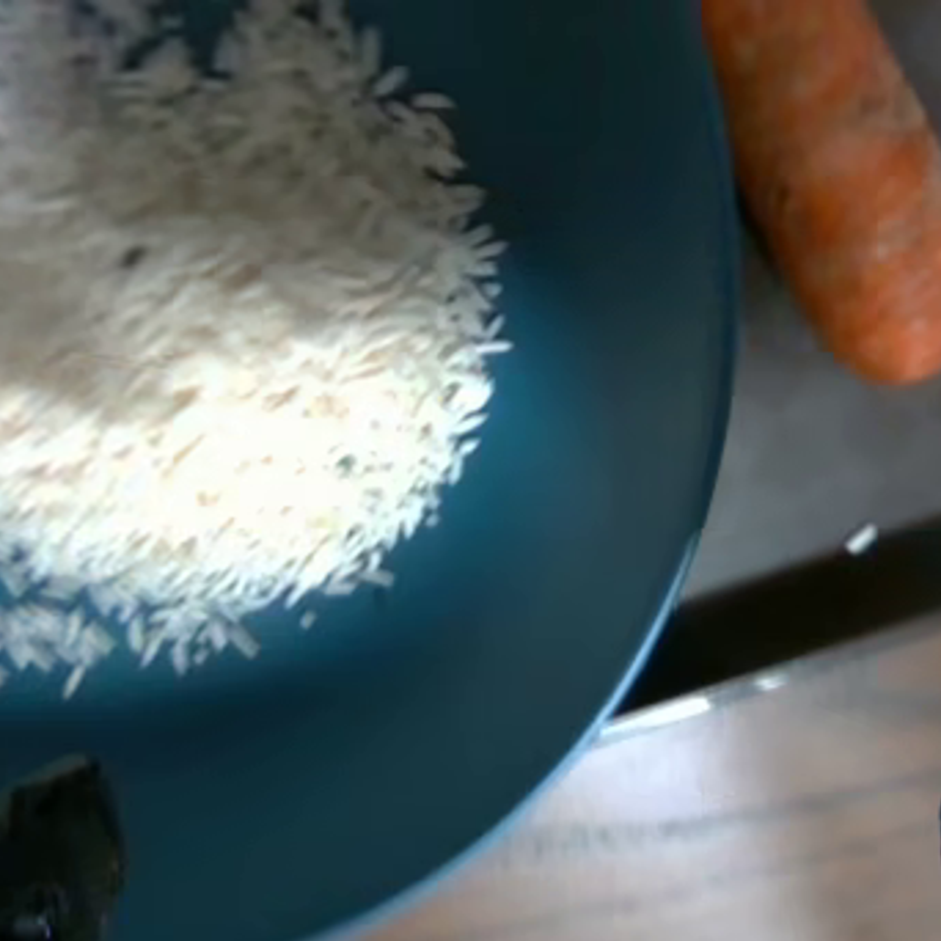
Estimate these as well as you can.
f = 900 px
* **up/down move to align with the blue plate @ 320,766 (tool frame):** 40 mm down.
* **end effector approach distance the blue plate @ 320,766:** 51 mm.
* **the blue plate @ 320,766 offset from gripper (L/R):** 37 mm left.
